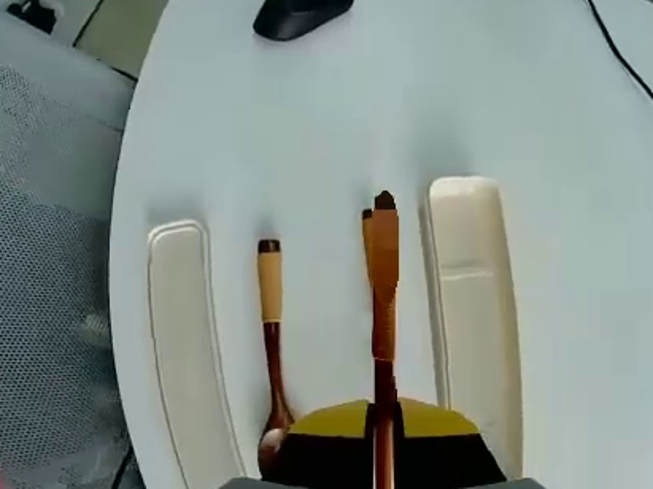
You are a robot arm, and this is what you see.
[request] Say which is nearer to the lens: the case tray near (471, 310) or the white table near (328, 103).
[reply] The case tray.
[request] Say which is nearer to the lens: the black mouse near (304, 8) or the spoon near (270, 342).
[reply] The spoon.
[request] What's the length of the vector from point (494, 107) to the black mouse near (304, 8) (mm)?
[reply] Approximately 197 millimeters.
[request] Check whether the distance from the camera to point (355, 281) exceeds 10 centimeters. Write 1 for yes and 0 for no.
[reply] 1
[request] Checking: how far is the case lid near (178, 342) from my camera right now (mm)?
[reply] Approximately 227 millimeters.
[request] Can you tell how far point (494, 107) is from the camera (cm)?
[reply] Approximately 24.7 centimeters.
